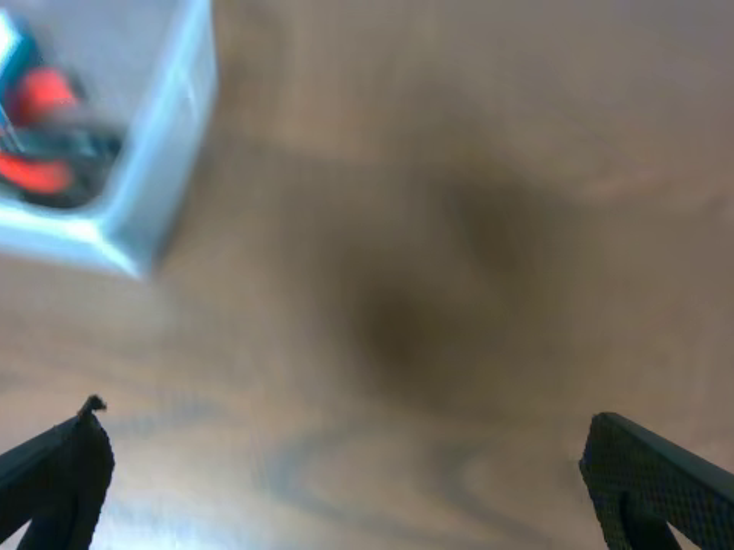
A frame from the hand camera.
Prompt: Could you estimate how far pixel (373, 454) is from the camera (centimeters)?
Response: 28.8 cm

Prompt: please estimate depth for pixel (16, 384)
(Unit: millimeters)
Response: 275 mm

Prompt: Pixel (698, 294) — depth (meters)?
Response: 0.354 m

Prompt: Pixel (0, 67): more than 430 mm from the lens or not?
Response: no

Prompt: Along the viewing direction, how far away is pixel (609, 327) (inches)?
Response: 13.2 in

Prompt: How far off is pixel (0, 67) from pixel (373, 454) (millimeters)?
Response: 331 mm

